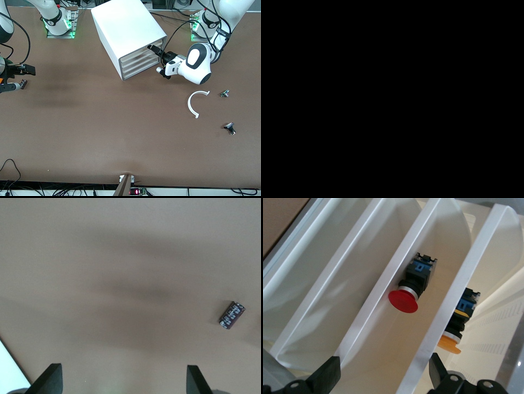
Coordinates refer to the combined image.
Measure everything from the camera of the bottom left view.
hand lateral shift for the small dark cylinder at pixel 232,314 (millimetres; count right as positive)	+222
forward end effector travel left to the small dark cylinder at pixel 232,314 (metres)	0.31
